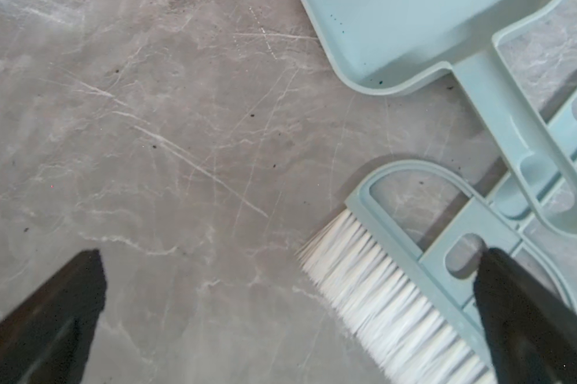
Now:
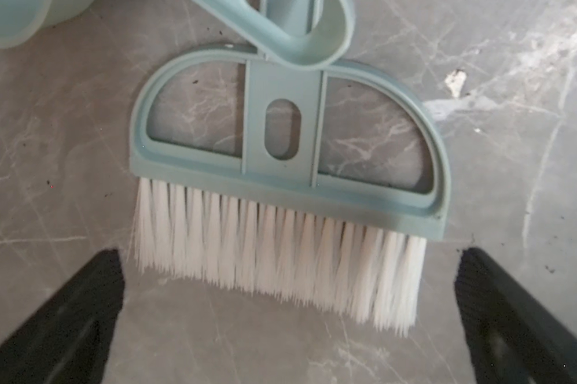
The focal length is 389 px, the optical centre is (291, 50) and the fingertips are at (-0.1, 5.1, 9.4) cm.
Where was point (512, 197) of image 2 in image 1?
out of view
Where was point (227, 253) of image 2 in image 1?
[367, 306]
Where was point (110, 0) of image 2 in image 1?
[401, 101]
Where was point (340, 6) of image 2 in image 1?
out of view
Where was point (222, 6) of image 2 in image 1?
[509, 161]
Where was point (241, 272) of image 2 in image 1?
[367, 327]
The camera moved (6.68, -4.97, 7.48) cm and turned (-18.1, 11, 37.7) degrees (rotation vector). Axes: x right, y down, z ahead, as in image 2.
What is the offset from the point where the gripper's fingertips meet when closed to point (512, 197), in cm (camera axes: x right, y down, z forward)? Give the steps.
Match in image 1: out of view, so can't triangulate
Depth ≈ 12.4 cm
Right of the camera ≈ 7.1 cm
Down from the camera ≈ 4.4 cm
From the fingertips = (right, down, depth) − fingertips = (7.1, 4.4, 12.4) − (-0.1, 5.1, 9.4) = (7.2, -0.7, 3.0) cm
Between the fingers? no
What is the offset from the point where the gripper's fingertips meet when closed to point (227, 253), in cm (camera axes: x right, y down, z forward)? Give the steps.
Match in image 1: (367, 306)
Lens distortion: small
Corrected for the turn = (367, 306) rotated by (18.1, -11, -37.7) degrees = (374, 97)
Disparity in y = 97 − 253 = -156 px
Pixels from centre = 97 − 50 = 47 px
Depth = (focal length × move down − pixels from centre × move ahead) / disparity = (389 × (-4.97) − 47 × 7.48) / (-156) = (-1933.33 − 351.56) / (-156) = -2284.89 / (-156) = 14.6 cm
Right of the camera ≈ -2.4 cm
Down from the camera ≈ 7.1 cm
From the fingertips = (right, down, depth) − fingertips = (-2.4, 7.1, 14.6) − (-0.1, 5.1, 9.4) = (-2.3, 2.0, 5.2) cm
Between the fingers? no
